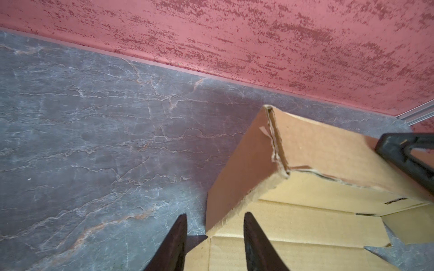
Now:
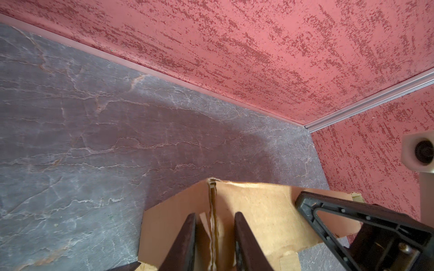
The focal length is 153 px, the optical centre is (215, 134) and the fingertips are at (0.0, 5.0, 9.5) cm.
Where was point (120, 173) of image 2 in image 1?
[188, 157]
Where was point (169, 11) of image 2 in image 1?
[222, 15]
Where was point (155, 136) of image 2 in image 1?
[214, 127]
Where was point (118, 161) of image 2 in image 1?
[186, 147]
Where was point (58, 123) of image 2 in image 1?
[146, 118]
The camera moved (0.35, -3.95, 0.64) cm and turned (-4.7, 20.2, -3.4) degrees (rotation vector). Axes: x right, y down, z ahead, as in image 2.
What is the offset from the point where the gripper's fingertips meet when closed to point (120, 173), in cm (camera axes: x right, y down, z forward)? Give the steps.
Same point in image 1: (188, 157)
Lens distortion: small
Corrected for the turn = (188, 157) rotated by (4.7, -20.2, 3.4) degrees = (125, 143)
Parallax in y = 143 − 173 = -30 px
Pixels from centre = 143 − 134 = 9 px
Depth = (focal length × move down − pixels from centre × move ahead) / parallax = (153 × (-3.95) − 9 × 0.64) / (-30) = (-604.35 − 5.76) / (-30) = -610.11 / (-30) = 20.3 cm
Right of the camera ≈ -12.6 cm
Down from the camera ≈ 4.9 cm
Offset = (right, down, depth) − fingertips = (-12.6, 4.9, 20.3) − (0.0, 5.0, 9.5) = (-12.6, -0.1, 10.8) cm
Would the fingertips close on that exact spot? no
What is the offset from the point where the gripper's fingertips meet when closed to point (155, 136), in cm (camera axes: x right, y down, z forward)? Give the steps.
Same point in image 1: (214, 127)
Lens distortion: small
Corrected for the turn = (214, 127) rotated by (4.7, -20.2, 3.4) degrees = (158, 112)
Parallax in y = 112 − 136 = -24 px
Pixels from centre = 112 − 134 = -22 px
Depth = (focal length × move down − pixels from centre × move ahead) / parallax = (153 × (-3.95) − (-22) × 0.64) / (-24) = (-604.35 − (-14.08)) / (-24) = -590.27 / (-24) = 24.6 cm
Right of the camera = (x − centre x) × depth / focal length = (155 − 215) × 24.6 / 153 = -9.6 cm
Down from the camera = (y − centre y) × depth / focal length = (136 − 134) × 24.6 / 153 = 0.3 cm
Offset = (right, down, depth) − fingertips = (-9.6, 0.3, 24.6) − (0.0, 5.0, 9.5) = (-9.6, -4.7, 15.1) cm
Would the fingertips close on that exact spot? no
